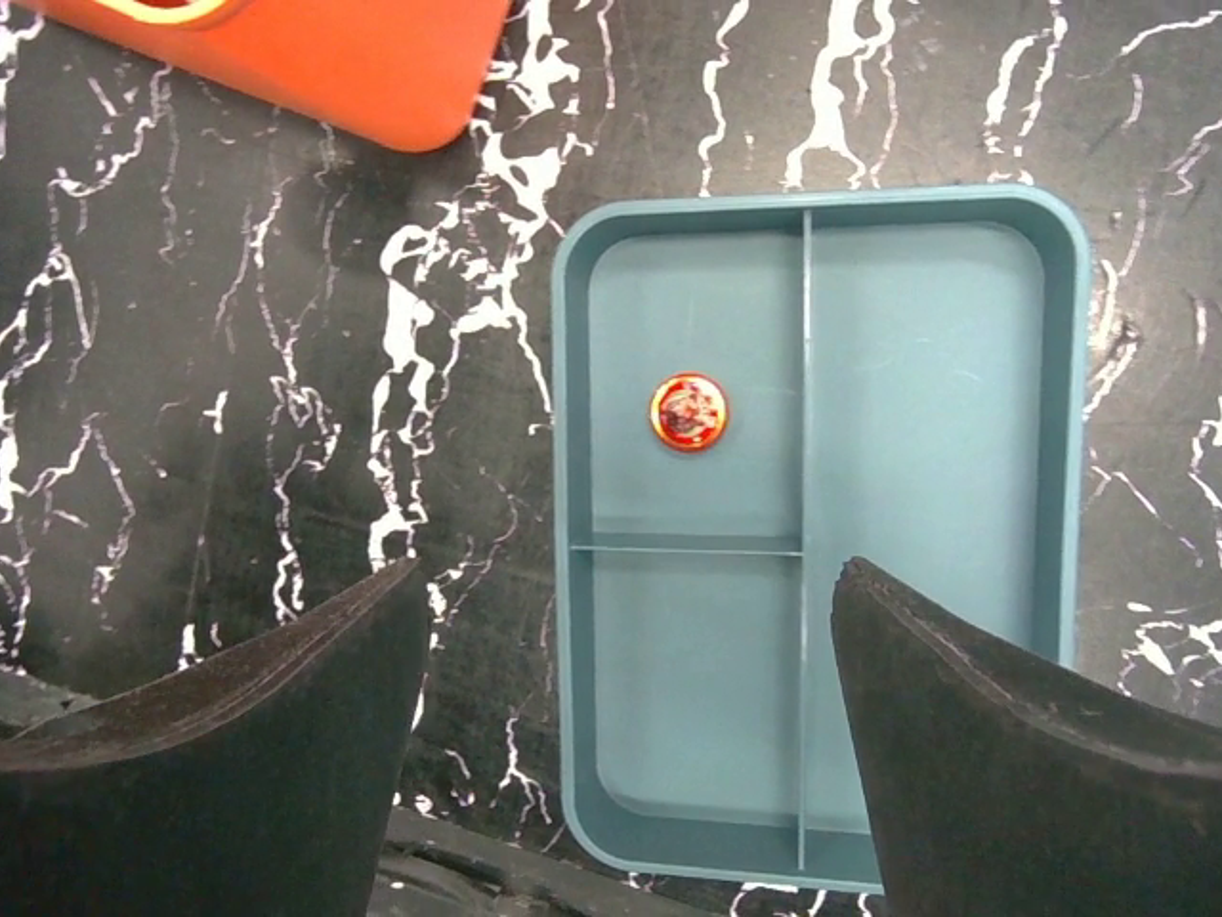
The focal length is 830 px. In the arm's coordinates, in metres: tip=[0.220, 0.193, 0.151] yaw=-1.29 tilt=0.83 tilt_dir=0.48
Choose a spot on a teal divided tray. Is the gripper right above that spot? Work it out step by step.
Teal divided tray: at (877, 310)
Where the gripper would land: (713, 495)
Error right in the image ≈ 0.053 m
Error up in the image ≈ 0.061 m
Image right, in the arm's axes = (cos(yaw), sin(yaw)) = (cos(-1.29), sin(-1.29)) = (0.277, -0.961)
Image up, in the arm's axes = (-sin(yaw), cos(yaw)) = (0.961, 0.277)
Move = error right × image right + error up × image up = 0.053 × (0.277, -0.961) + 0.061 × (0.961, 0.277) = (0.073, -0.034) m
Target = tip + move = (0.220, 0.193) + (0.073, -0.034) = (0.293, 0.159) m
Length of the move = √(0.073² + (-0.034)²) = 0.081 m
Lined up (within 0.02 m)? 0.081 ≥ 0.02, so no
